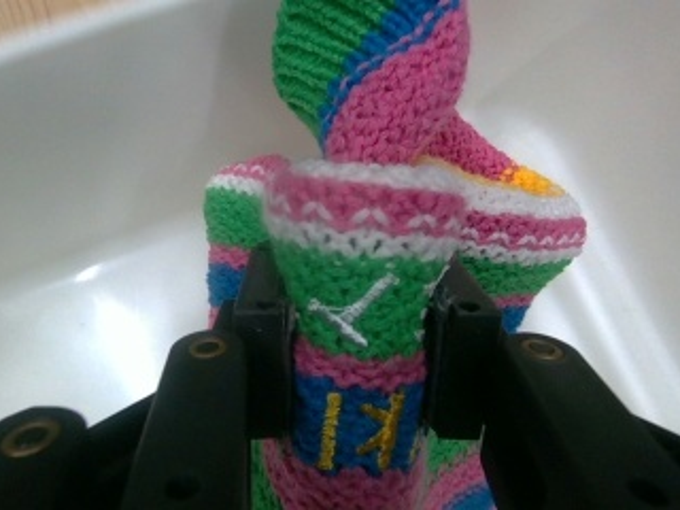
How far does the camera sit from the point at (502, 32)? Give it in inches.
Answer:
about 6.6in
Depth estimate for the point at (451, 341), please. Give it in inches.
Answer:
about 3.0in
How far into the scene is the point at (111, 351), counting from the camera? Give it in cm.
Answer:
about 17.1cm
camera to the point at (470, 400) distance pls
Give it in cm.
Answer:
about 7.9cm
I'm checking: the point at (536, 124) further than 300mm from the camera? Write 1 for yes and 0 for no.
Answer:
0
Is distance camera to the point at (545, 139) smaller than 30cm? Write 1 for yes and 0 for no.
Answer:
1
